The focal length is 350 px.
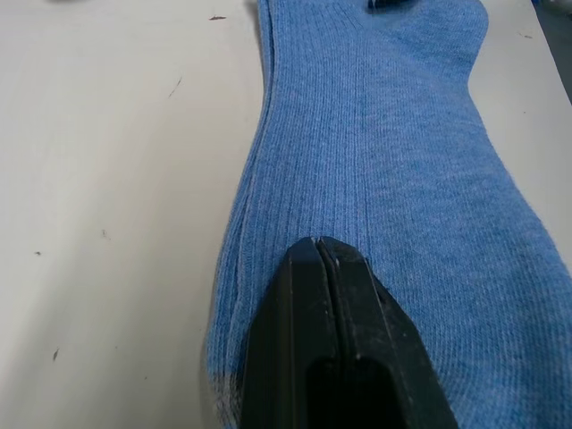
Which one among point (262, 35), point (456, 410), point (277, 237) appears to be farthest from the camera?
point (262, 35)

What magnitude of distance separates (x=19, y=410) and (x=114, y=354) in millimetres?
23

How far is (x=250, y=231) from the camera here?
0.311 ft

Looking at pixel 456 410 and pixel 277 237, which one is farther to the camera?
pixel 277 237

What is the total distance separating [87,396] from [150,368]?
1.5cm

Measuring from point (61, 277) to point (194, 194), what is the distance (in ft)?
0.144

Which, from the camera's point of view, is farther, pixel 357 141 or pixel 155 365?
pixel 357 141

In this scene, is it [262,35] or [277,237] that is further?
[262,35]

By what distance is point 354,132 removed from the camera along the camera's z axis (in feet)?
0.401

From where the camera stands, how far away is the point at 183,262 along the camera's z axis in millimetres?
101

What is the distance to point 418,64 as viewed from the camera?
14.5 centimetres

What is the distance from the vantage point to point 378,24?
15.0cm

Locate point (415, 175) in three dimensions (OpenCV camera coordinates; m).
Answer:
(0.041, -0.013, 0.113)

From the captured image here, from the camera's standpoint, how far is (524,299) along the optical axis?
0.087 meters

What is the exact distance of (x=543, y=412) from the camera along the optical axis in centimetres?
7.5

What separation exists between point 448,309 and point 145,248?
0.275 ft

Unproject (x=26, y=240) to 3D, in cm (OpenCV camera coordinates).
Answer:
(-7.6, 0.7, 10.2)

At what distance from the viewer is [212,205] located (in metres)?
0.112

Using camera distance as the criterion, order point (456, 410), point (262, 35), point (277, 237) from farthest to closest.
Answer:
point (262, 35), point (277, 237), point (456, 410)

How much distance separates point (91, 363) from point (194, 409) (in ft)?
0.093

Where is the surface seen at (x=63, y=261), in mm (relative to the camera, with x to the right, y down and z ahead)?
(-64, 12, 100)

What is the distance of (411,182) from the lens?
11.2 cm

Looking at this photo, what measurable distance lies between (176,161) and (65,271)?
47 mm
